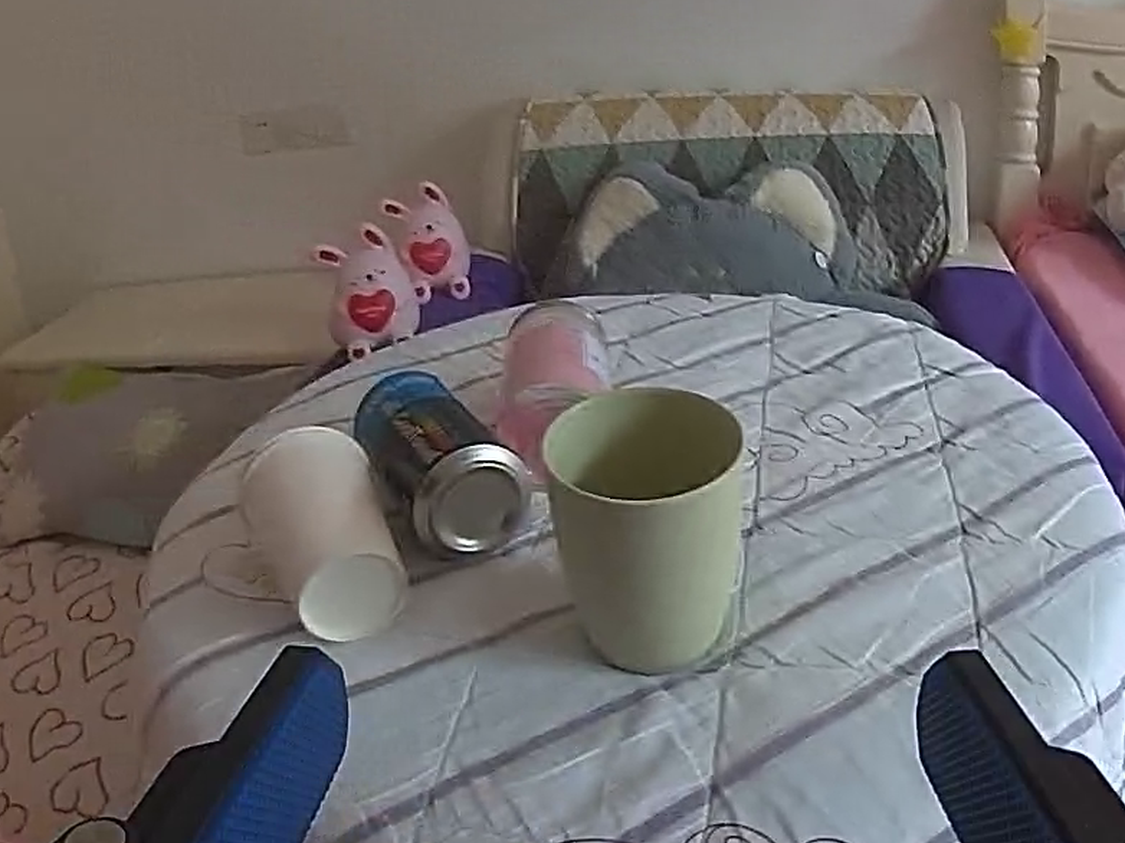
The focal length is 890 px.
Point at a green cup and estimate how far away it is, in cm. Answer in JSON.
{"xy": [645, 538], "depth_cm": 31.8}
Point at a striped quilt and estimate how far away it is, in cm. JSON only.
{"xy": [789, 827], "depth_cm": 29.0}
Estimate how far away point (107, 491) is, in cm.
121.0
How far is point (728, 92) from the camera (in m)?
1.398
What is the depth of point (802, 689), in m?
0.346
